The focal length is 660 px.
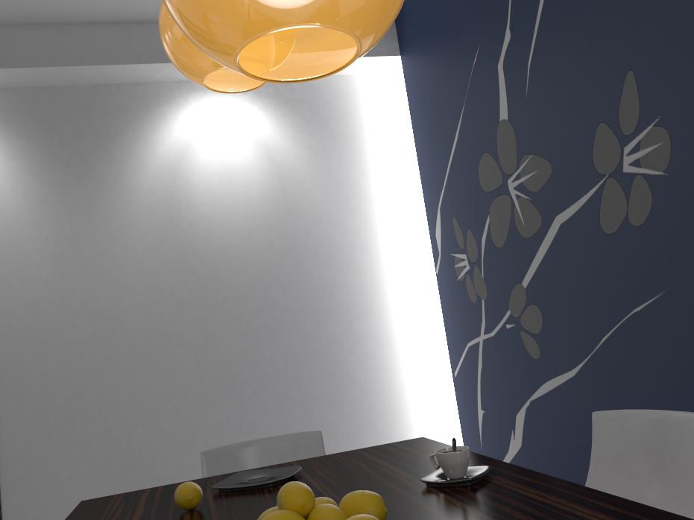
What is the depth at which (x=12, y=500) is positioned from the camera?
417cm

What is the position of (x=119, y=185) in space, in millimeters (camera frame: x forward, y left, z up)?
(4609, 1576, 515)

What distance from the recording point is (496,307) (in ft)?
12.5

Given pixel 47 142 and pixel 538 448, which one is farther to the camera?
pixel 47 142

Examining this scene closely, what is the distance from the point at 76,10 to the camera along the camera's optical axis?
14.0ft

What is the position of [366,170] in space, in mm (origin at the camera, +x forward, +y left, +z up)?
(5022, -148, 684)

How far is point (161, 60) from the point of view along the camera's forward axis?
177 inches

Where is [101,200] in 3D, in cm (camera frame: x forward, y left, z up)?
(457, 168, 41)

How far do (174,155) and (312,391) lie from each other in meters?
1.94

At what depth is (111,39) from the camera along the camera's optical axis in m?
4.46

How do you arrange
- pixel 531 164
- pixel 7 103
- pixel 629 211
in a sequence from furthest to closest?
pixel 7 103 > pixel 531 164 > pixel 629 211

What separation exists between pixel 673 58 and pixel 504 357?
1989 millimetres

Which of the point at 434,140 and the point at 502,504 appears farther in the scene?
the point at 434,140

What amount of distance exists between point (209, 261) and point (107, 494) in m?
1.64

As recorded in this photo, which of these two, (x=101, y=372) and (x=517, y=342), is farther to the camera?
(x=101, y=372)

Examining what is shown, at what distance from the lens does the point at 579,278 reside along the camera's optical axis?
2.96 metres

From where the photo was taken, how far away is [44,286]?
440cm

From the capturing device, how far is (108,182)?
4597 mm

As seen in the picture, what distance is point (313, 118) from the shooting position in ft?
16.4

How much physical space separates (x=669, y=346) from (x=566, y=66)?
1271mm

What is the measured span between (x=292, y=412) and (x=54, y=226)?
6.72ft

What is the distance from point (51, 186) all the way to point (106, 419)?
1.61 meters

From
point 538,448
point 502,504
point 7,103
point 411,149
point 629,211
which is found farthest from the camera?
point 411,149
